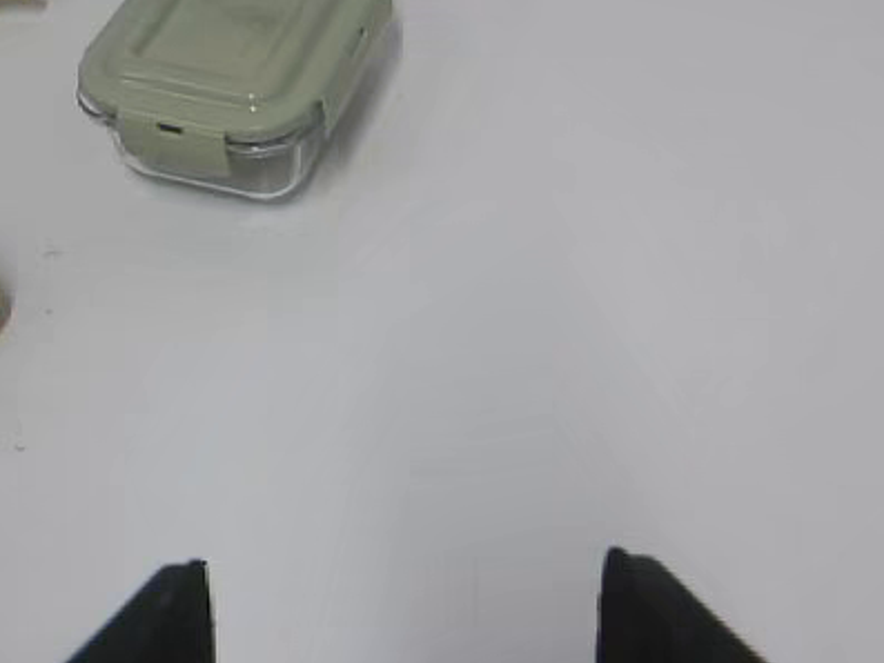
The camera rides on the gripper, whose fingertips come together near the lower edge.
> What does the arm have to do, in the gripper's frame, to bring its fingertips to the lunch box near (237, 50) in cm?
left: 6.0; up: 2.3; forward: 36.0
